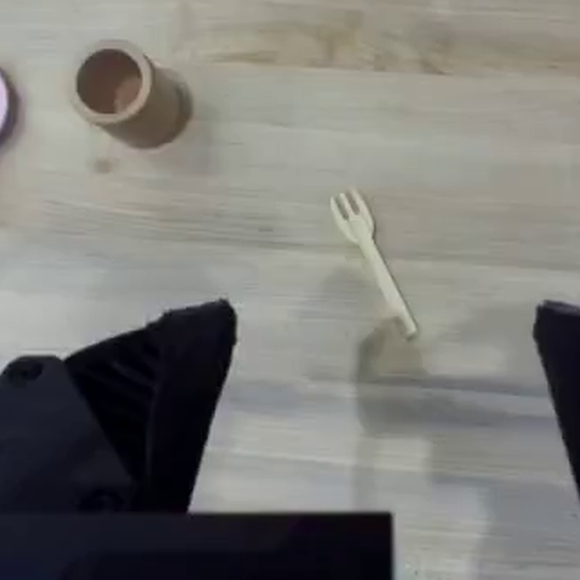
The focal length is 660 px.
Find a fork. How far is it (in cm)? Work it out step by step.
Position in the image: (374, 262)
Endpoints: (340, 192), (413, 337)
Span in pixels = sqrt((413 - 340)^2 + (337 - 192)^2) = 162 px
Physical span ≈ 11.6 cm
Distance from the camera = focal length * physical span / span in pixels = 660 * 11.6 / 162 = 47.3 cm
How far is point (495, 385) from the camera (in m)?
0.457
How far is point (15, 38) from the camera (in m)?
0.500
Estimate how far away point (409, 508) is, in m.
0.452
